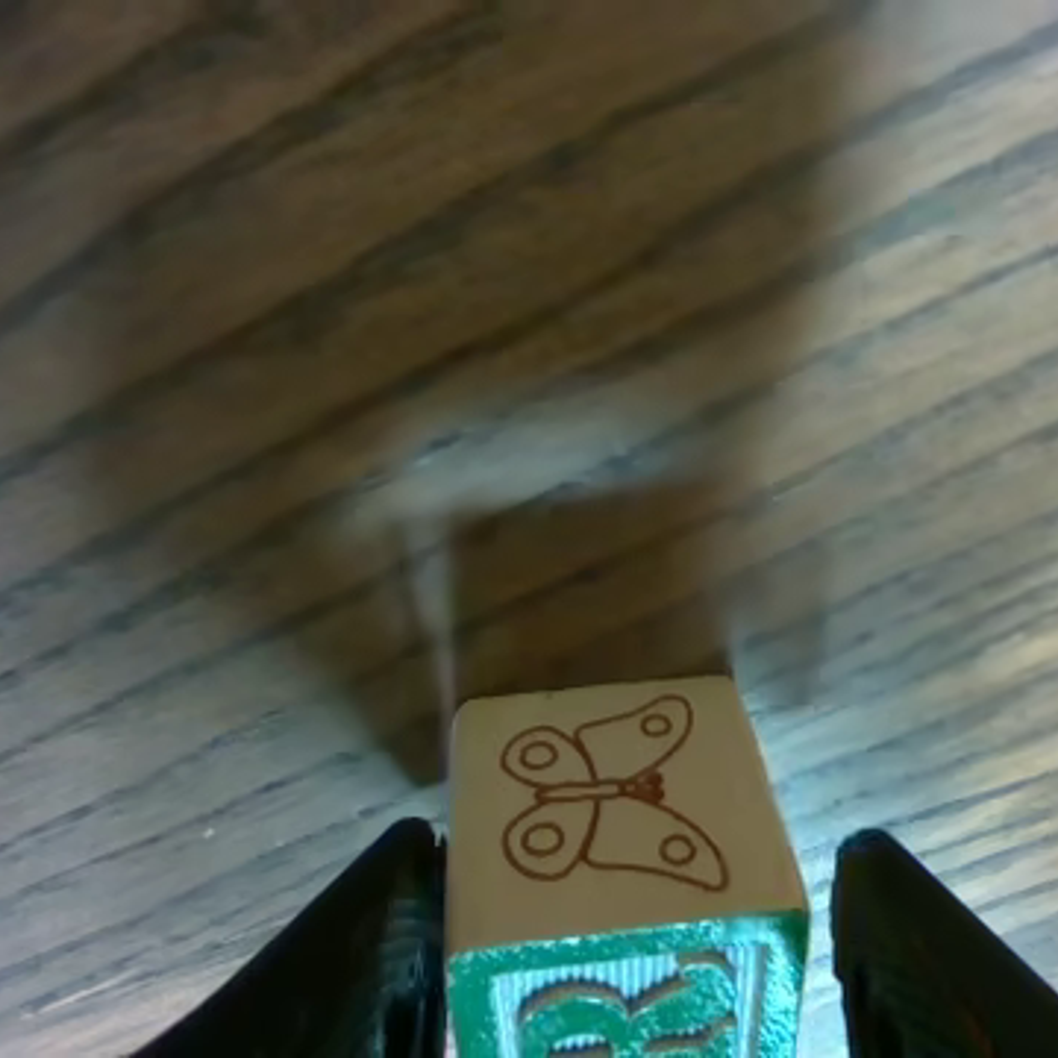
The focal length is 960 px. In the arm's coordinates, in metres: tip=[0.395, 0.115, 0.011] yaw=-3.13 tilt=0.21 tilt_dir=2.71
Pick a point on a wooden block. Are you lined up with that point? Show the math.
Wooden block: pixel (624, 891)
Going straight down, the gripper lands at: (662, 874)
Error right in the image ≈ -0.006 m
Error up in the image ≈ 0.011 m
Image right, in the arm's axes = (cos(yaw), sin(yaw)) = (cos(-3.13), sin(-3.13)) = (-1.000, -0.012)
Image up, in the arm's axes = (-sin(yaw), cos(yaw)) = (0.012, -1.000)
Move = error right × image right + error up × image up = -0.006 × (-1.000, -0.012) + 0.011 × (0.012, -1.000) = (0.006, -0.011) m
Goal = tip + move = (0.395, 0.115) + (0.006, -0.011) = (0.401, 0.104) m
Length of the move = √(0.006² + (-0.011)²) = 0.013 m
Lined up (within 0.02 m)? 0.013 < 0.02, so yes
